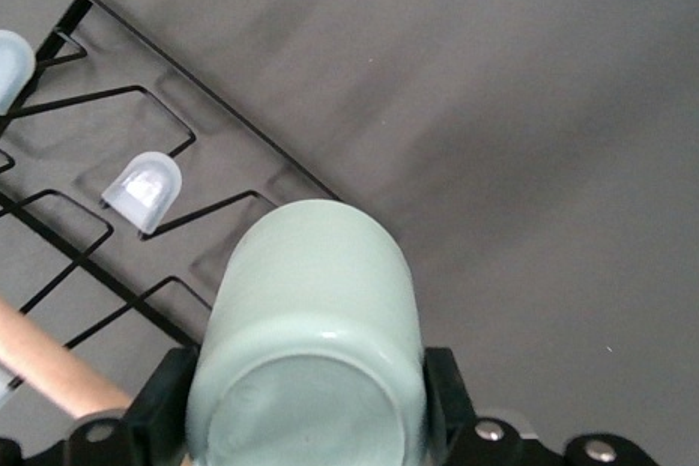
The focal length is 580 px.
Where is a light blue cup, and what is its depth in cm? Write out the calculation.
Position in the image: (307, 400)
Endpoints: (197, 368), (421, 368)
Size in the image = 421 − 197 = 224 px
Real size ≈ 5.1 cm
Distance from the camera = focal length × real size / size in the image = 580 × 5.1 / 224 = 13.2 cm
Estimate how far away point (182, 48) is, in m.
0.330
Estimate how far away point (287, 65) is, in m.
0.331
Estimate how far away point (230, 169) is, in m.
0.342
